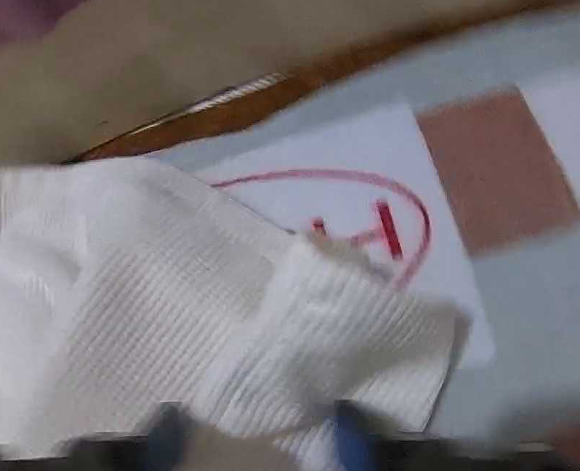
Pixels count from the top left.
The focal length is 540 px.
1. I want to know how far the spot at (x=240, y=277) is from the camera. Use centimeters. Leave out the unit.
15.7
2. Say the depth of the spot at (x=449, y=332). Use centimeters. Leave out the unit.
15.1
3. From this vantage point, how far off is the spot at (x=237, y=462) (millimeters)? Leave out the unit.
124
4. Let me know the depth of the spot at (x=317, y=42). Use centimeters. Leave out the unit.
22.6
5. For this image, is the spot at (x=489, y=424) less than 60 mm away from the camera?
no
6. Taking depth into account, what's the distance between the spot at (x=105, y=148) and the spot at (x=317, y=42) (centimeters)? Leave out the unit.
11.6
